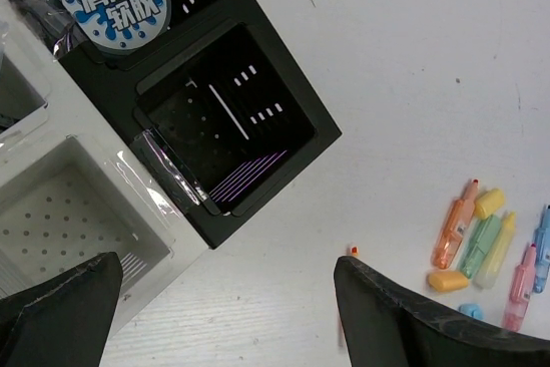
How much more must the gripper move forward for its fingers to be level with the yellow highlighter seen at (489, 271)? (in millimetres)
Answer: 167 mm
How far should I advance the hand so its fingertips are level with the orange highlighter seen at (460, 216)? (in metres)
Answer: 0.204 m
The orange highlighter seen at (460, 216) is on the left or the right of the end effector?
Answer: right
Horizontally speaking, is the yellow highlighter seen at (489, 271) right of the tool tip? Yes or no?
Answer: yes
